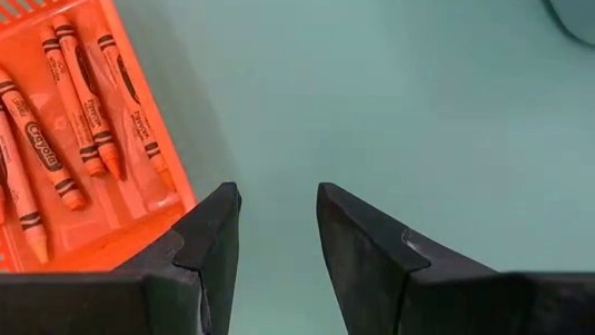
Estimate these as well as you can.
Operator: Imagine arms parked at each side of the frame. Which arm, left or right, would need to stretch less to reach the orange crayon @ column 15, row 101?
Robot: left
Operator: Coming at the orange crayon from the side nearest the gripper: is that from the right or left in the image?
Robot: right
